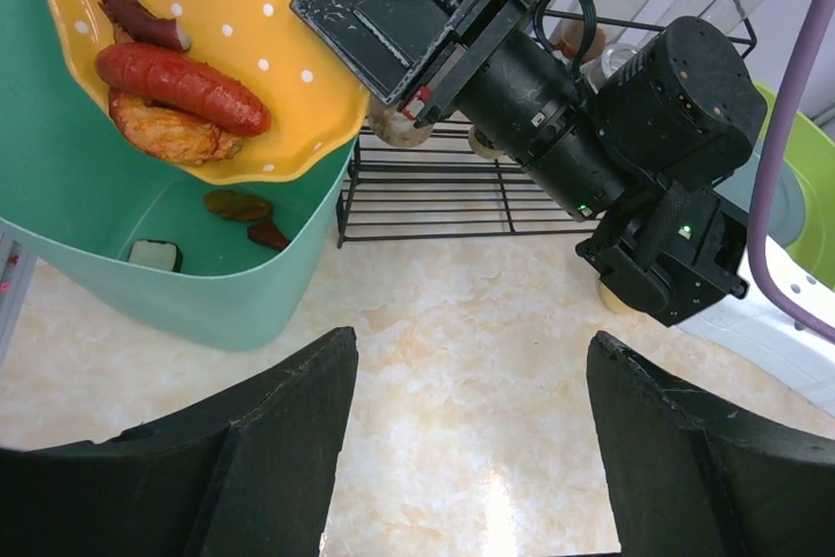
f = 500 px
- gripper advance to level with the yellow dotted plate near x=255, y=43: 0.200 m
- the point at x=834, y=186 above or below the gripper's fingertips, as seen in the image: Above
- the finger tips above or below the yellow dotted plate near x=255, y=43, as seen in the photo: Below
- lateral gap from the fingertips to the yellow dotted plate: 0.119 m left
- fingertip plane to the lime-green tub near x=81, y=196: 0.240 m
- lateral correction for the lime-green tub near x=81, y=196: Left
